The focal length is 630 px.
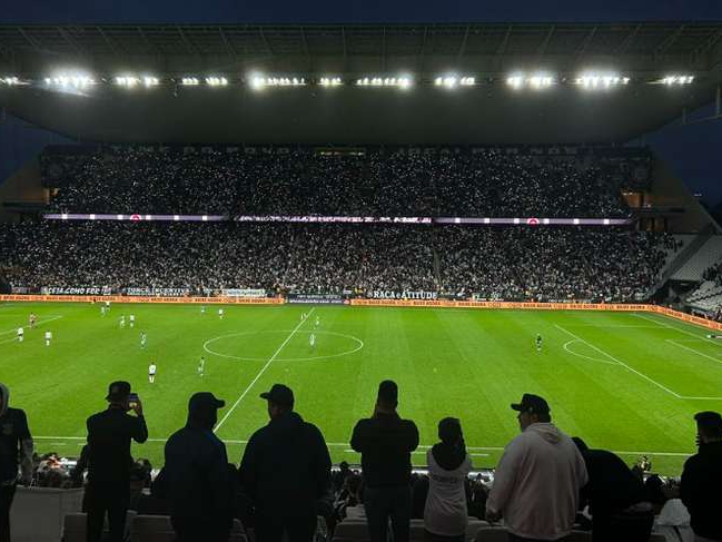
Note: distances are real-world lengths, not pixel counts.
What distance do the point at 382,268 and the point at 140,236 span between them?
25.2 metres

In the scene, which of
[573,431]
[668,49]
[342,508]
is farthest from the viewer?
[668,49]

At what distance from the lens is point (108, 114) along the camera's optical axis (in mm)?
54576

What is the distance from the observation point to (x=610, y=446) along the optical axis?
18.4 meters

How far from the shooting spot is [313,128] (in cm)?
6007

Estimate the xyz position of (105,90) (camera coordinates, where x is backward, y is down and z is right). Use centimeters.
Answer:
(-4590, -1336, -1896)

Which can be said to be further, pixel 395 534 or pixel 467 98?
pixel 467 98

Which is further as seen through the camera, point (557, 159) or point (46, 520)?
point (557, 159)

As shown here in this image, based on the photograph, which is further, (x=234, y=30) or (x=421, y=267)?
(x=421, y=267)

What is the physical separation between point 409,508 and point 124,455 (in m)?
3.06

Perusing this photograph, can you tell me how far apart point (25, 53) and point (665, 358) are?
39295 mm

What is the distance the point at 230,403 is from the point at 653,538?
1813 centimetres

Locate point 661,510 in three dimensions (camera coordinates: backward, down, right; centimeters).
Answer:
(-702, 266, 334)

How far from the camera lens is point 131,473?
7.58 m

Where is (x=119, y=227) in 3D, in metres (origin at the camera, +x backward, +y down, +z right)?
(-65.20, -4.57, -25.40)

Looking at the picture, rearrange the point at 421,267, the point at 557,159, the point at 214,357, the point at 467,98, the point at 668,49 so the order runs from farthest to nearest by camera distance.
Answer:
the point at 557,159 → the point at 421,267 → the point at 467,98 → the point at 668,49 → the point at 214,357

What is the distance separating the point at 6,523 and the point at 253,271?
51.5m

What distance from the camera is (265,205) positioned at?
64.6 m

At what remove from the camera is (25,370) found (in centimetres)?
2668

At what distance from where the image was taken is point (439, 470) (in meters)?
6.33

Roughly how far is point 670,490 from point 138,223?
63.6 m

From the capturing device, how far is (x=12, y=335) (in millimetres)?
35158

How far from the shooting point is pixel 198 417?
5.69 m
